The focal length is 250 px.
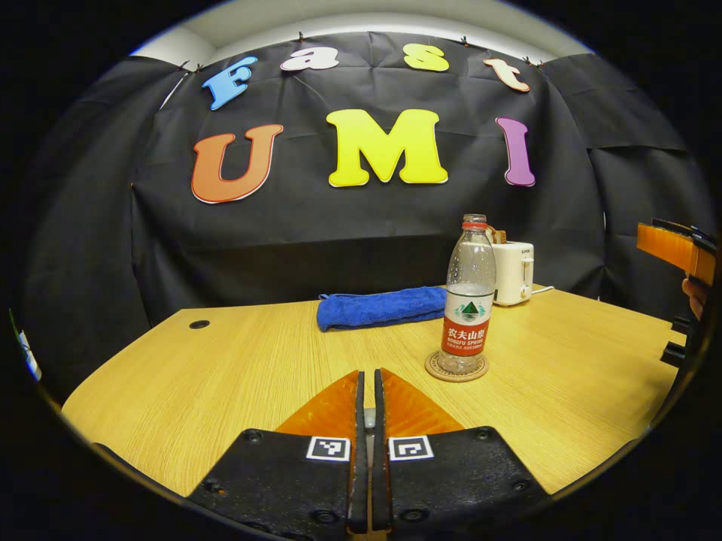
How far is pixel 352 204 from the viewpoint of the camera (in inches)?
24.02

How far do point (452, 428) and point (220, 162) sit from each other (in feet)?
2.699

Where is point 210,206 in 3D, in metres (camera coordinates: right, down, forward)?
(-0.434, -0.212, 0.574)

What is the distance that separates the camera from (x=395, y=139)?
23.54 inches

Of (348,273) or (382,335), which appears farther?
(348,273)

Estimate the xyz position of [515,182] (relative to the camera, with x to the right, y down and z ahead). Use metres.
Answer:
(0.487, -0.322, 0.603)

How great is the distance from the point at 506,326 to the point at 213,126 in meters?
1.057

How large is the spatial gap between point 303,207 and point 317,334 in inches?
14.75

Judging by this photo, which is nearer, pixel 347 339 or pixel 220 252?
pixel 347 339

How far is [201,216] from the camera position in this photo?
22.45 inches

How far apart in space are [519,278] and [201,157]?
96.9 cm

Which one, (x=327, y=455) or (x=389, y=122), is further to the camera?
(x=389, y=122)

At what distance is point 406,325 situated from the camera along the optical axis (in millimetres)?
439

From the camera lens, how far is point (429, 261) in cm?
64.9

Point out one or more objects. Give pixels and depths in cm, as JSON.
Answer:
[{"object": "table", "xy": [231, 376], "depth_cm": 27.2}]

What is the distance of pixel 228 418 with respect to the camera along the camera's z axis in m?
0.183

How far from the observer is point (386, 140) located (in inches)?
23.53

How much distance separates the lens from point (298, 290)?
630mm
